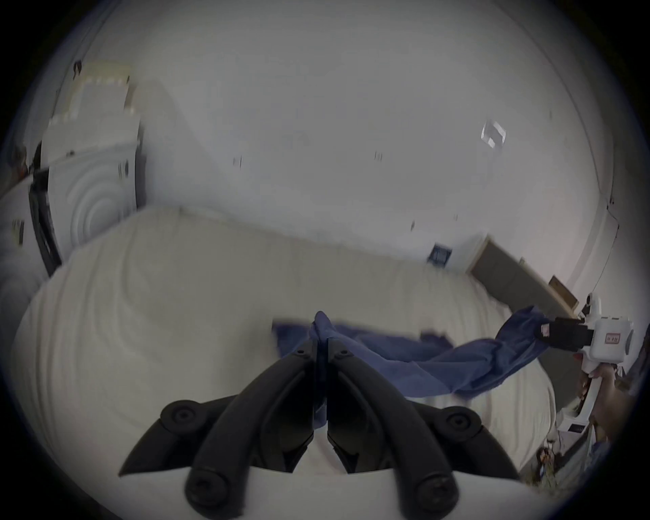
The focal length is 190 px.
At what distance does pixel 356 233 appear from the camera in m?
1.016

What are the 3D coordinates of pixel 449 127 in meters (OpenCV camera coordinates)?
(0.658, -0.706, 0.712)

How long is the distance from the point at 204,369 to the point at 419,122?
1.200 m

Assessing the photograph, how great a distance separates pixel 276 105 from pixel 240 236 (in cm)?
61.4

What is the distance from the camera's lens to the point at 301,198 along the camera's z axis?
90.0cm

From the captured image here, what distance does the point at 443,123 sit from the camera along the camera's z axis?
0.705m

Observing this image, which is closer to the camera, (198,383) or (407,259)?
(198,383)

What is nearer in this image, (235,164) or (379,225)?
(235,164)

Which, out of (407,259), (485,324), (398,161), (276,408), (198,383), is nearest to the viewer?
(276,408)

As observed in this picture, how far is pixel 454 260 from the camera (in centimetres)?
116.6

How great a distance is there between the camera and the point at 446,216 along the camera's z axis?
98.9 centimetres

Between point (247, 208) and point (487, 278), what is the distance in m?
1.469

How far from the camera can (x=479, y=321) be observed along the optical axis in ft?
2.096

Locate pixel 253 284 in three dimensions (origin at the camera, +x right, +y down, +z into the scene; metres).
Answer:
(-0.189, 0.063, 0.481)

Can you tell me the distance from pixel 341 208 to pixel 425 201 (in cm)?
47.5

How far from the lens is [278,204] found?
906 millimetres

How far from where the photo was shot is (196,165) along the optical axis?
0.755 m

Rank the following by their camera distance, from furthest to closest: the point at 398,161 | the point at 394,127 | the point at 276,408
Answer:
1. the point at 398,161
2. the point at 394,127
3. the point at 276,408

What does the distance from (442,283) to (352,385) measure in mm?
991

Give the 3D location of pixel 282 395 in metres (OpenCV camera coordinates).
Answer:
(-0.016, 0.052, 0.061)

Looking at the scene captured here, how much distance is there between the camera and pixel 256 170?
0.811 meters

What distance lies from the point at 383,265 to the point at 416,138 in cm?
66.1

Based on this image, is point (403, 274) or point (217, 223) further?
point (403, 274)
